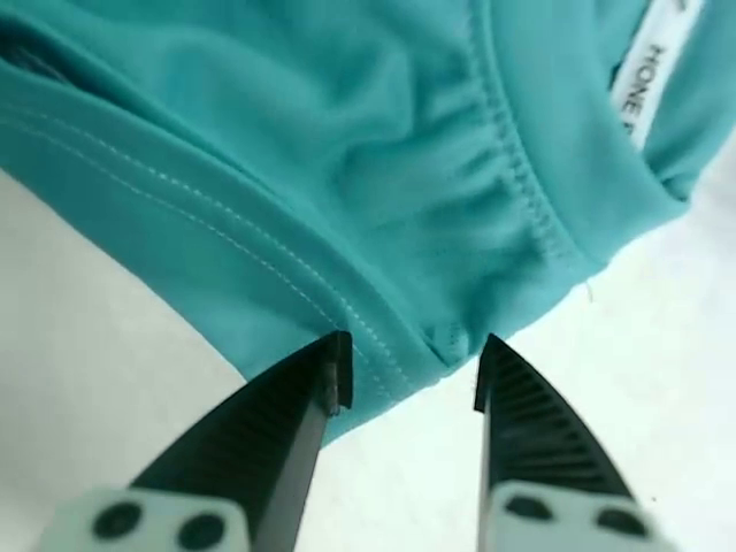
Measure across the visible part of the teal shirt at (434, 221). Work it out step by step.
True span ≈ 13.8 cm
Opposite edges: (68, 221), (666, 221)
Span in pixels = 666 - 68 = 598 px
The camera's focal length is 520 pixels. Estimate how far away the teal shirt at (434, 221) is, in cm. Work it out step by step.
Depth = focal length · true span / span in pixels = 520 · 13.8 / 598 = 12.0 cm
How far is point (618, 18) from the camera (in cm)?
10.2
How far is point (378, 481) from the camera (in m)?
0.156
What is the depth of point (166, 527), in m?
0.070
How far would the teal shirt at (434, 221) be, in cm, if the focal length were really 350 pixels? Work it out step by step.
Depth = focal length · true span / span in pixels = 350 · 13.8 / 598 = 8.1 cm
